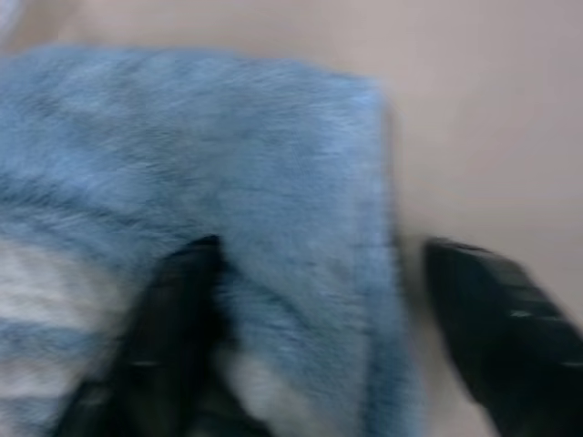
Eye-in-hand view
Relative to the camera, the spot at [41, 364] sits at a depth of seven centimetres.
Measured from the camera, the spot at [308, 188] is eight centimetres away.
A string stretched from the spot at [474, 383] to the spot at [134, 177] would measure nine centimetres.
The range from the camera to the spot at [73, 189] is nine centimetres.
